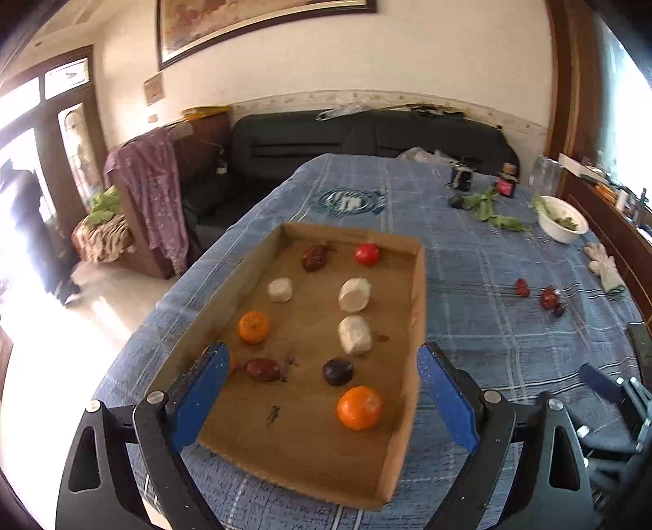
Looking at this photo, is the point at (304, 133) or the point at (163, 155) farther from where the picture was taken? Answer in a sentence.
The farther one is the point at (304, 133).
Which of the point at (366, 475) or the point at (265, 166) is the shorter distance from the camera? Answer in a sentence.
The point at (366, 475) is the nearer one.
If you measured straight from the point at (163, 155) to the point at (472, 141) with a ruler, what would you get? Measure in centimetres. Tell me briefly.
Close to 171.7 centimetres.
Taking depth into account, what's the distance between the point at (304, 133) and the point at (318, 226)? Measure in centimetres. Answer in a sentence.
It's about 125.1 centimetres.
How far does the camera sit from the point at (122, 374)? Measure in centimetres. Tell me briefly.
Looks like 19.9 centimetres.
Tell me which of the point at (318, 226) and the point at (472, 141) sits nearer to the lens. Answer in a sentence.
The point at (318, 226) is nearer.
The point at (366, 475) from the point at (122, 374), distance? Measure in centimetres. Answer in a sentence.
I get 27.0 centimetres.
